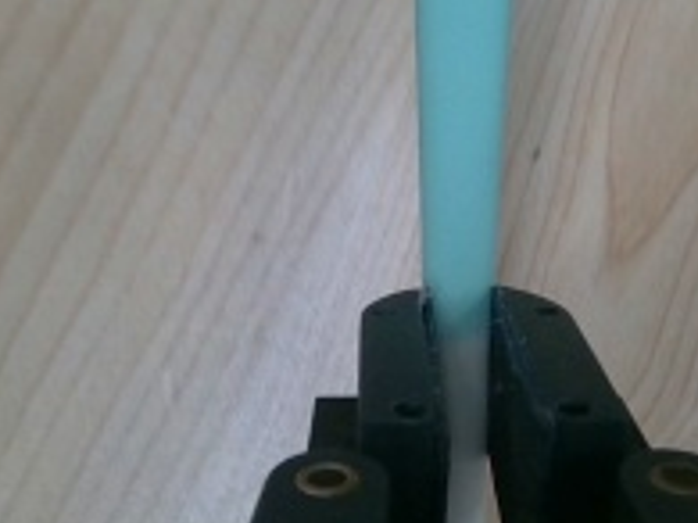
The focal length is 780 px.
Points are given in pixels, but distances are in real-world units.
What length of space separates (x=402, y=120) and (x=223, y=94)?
0.036 metres

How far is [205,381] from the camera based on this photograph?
14.9 centimetres

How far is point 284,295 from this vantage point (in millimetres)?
150

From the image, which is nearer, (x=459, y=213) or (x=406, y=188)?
(x=459, y=213)

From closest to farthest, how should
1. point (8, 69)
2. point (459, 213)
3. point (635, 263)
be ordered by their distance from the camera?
point (459, 213), point (635, 263), point (8, 69)

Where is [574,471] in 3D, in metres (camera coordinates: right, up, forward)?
(0.022, -0.021, 0.075)

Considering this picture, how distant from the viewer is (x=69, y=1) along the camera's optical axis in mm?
167

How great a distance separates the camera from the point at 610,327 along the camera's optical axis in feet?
0.466

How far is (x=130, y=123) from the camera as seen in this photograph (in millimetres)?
160

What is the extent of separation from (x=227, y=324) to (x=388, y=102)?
0.054 meters

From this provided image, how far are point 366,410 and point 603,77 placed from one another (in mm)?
101

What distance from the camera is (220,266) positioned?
0.152m

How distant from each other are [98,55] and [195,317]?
2.31 inches

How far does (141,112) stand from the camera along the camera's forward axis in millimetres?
160

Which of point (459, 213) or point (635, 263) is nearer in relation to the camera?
point (459, 213)

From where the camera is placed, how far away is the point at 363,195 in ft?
0.499

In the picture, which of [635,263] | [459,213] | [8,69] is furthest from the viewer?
[8,69]

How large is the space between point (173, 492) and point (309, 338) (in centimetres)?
3.9

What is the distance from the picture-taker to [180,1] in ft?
0.538

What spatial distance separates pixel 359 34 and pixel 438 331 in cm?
7.8

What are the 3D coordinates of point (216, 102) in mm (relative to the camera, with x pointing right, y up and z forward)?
(-26, 32, 159)

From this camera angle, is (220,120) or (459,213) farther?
(220,120)

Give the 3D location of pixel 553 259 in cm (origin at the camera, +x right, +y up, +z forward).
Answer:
(3.9, 0.0, 14.6)
